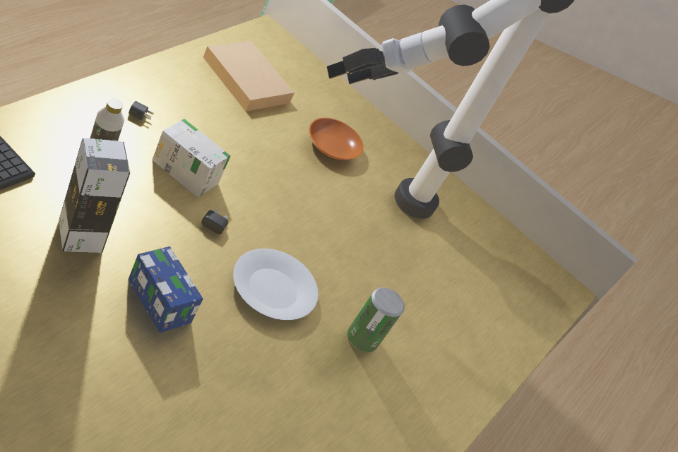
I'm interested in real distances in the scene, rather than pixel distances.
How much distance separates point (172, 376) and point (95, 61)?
1.894m

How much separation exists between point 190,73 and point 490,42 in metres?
2.574

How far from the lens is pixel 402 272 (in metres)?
1.935

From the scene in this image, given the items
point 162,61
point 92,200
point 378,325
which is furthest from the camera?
point 162,61

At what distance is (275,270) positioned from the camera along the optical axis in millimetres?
1788

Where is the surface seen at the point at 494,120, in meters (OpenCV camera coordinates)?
(0.661, -0.448, 3.932)

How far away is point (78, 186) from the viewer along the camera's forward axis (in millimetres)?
1540

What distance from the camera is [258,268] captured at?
1.773 meters

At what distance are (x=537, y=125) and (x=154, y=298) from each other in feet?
9.170

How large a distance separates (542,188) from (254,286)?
2.482ft

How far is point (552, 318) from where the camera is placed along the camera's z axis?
6.658ft

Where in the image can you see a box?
(191, 157)

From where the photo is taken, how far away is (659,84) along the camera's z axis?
468.0cm

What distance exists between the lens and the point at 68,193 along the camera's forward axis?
1599 millimetres

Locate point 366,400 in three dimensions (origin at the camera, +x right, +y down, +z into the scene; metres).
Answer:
(0.050, 0.314, 1.670)

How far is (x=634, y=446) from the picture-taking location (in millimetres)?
2948

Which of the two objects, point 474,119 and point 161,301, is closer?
point 161,301

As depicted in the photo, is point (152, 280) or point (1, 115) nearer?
point (152, 280)
